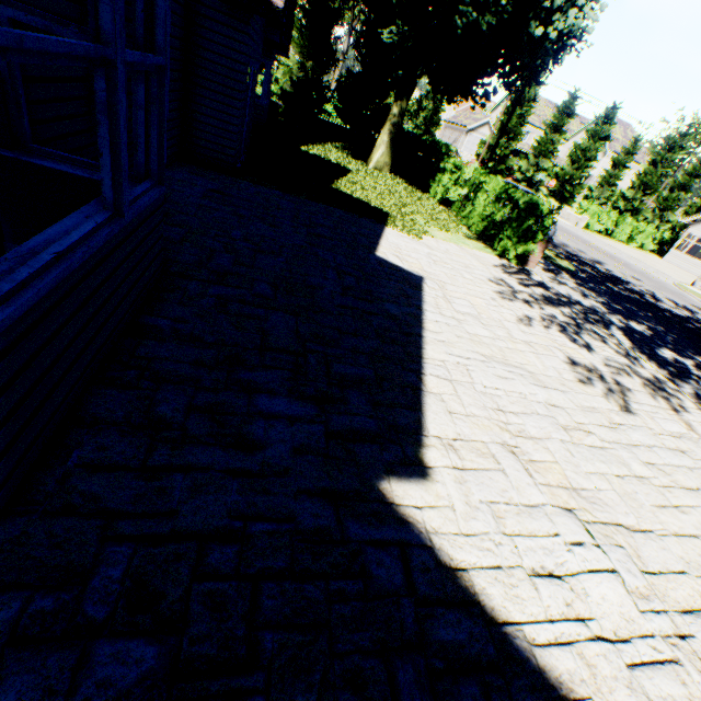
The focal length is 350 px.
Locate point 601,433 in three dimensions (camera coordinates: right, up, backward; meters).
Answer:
(3.15, -1.04, -4.40)

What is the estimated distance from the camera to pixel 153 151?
326 cm

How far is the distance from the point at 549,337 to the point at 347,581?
5955 mm

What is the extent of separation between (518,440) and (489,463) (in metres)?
0.65

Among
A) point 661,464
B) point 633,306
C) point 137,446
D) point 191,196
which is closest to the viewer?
point 137,446

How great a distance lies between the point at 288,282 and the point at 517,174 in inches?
1956

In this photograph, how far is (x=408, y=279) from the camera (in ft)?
21.6

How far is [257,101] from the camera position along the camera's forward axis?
15.9 metres

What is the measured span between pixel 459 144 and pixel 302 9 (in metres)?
45.2

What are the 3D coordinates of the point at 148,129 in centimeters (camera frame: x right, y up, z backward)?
(-183, 199, -317)

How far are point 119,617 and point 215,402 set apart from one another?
147 cm

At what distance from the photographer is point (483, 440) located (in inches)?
140

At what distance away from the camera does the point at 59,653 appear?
5.00ft

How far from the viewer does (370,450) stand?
2.98m

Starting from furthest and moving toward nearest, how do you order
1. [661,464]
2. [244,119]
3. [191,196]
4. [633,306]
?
[633,306], [244,119], [191,196], [661,464]

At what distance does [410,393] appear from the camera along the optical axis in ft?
12.5

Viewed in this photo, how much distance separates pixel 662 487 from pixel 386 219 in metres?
8.20

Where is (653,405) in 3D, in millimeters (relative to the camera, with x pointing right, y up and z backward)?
(4793, -875, -5547)

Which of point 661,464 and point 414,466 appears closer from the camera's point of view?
point 414,466

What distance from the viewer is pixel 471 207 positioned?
12.4 meters

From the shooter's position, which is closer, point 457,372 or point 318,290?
point 457,372

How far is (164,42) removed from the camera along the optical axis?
9.35ft
